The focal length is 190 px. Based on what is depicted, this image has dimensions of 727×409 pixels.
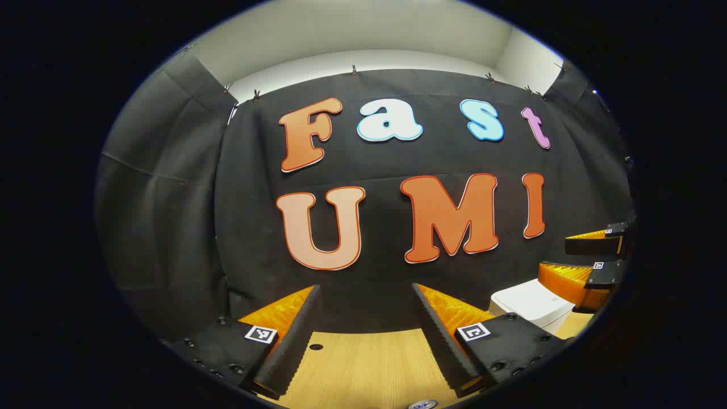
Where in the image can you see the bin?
(531, 304)

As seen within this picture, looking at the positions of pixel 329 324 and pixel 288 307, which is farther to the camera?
pixel 329 324

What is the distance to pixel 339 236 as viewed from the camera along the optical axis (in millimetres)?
559

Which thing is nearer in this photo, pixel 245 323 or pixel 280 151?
pixel 245 323

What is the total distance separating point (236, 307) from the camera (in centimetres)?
50.9

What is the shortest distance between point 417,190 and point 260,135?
2.311 feet

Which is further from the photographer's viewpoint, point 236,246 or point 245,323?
point 236,246

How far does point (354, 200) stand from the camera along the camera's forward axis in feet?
1.834

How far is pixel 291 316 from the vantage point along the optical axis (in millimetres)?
90

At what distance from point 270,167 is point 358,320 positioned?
2.400 ft

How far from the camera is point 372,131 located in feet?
1.941

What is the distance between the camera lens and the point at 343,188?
1.865ft

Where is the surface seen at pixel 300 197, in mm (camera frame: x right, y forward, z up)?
(-211, 587, 45)

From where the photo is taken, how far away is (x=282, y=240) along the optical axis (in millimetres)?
587

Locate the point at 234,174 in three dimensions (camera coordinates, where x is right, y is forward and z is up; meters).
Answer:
(-0.530, 0.599, 0.161)

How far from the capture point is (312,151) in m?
0.615

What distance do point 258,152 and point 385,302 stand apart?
0.815 m

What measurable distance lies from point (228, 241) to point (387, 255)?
602 millimetres
